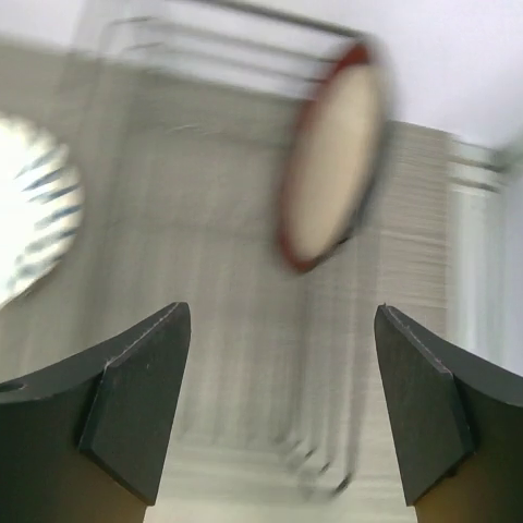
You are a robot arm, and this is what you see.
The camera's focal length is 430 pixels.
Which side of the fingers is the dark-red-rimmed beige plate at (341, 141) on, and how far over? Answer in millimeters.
Around 45 millimeters right.

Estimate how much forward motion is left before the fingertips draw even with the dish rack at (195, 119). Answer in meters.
Looks like 0.335 meters.

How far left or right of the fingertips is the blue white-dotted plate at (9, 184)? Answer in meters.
Probably 0.269 meters left.

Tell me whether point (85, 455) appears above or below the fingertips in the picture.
Point (85, 455) appears below the fingertips in the picture.

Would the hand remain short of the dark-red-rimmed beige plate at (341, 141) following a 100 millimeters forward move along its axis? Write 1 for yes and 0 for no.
1

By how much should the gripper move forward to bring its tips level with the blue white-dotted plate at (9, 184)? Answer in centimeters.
Around 23.7 centimeters to go.

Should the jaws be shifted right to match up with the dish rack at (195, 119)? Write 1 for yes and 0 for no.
0

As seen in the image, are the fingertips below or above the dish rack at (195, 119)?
In the image, the fingertips are below the dish rack at (195, 119).

